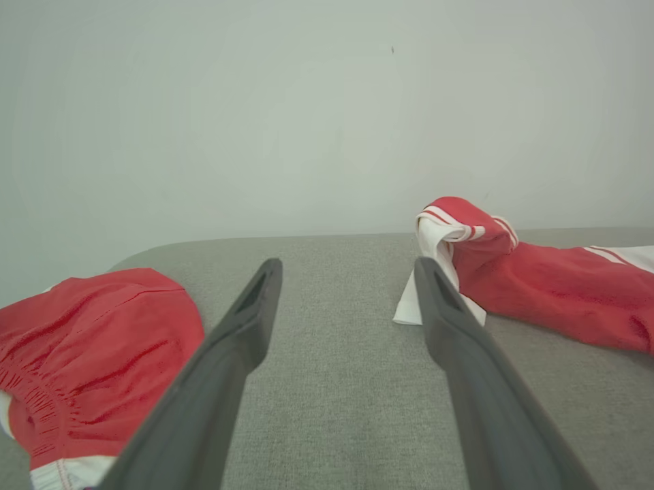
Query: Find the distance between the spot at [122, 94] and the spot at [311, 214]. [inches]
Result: 14.5 in.
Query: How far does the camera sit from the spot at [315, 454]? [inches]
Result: 7.6 in.
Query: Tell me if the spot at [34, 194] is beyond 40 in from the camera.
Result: Nope.
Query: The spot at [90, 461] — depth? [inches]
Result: 6.8 in.
